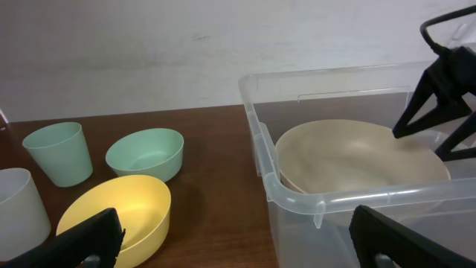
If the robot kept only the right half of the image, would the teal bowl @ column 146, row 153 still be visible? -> no
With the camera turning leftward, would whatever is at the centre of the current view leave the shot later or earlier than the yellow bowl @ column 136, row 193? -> earlier
